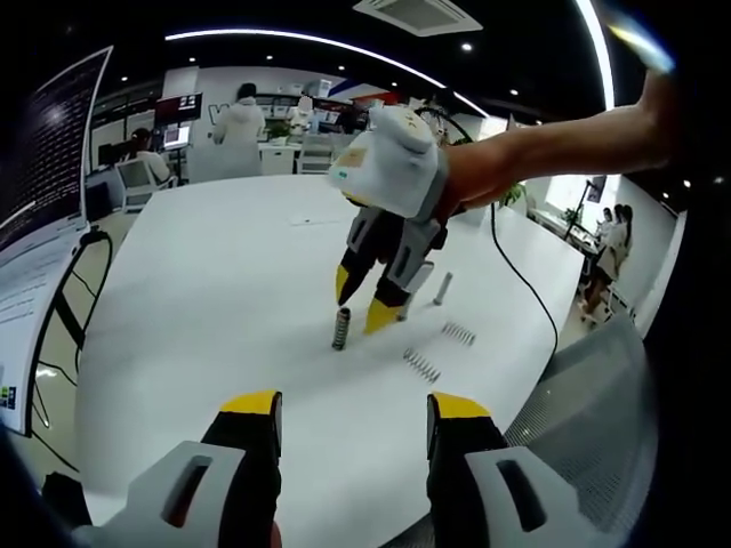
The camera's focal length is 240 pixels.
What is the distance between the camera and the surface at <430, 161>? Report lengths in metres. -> approx. 0.142 m
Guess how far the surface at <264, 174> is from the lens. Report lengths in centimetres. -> approx. 264.3 cm
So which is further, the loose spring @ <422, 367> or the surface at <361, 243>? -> the loose spring @ <422, 367>
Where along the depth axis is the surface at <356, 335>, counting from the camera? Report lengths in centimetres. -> approx. 30.9 cm
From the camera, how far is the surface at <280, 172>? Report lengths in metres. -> approx. 2.714 m
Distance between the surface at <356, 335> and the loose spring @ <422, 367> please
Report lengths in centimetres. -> approx. 9.3 cm
